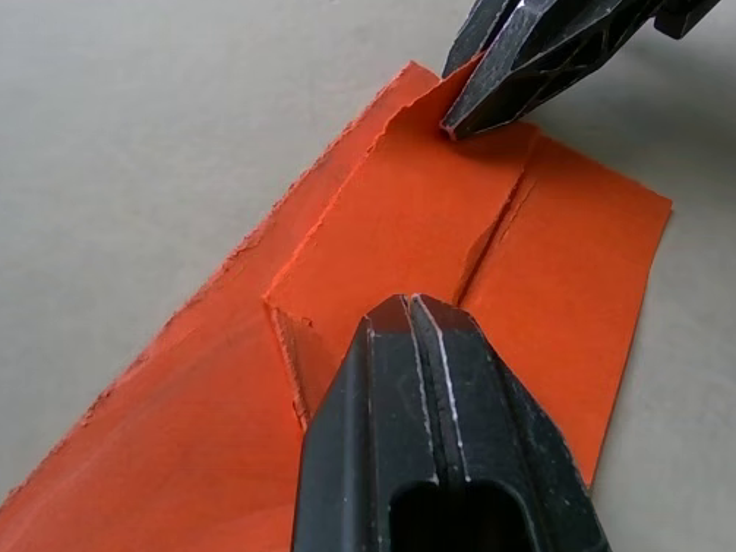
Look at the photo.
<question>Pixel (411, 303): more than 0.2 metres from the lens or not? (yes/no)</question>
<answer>no</answer>
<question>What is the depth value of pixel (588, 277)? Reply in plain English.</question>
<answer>The scene depth at pixel (588, 277) is 0.123 metres.</answer>
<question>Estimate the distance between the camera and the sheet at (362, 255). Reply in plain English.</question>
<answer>The camera sees the sheet at (362, 255) at a depth of 0.114 metres.</answer>
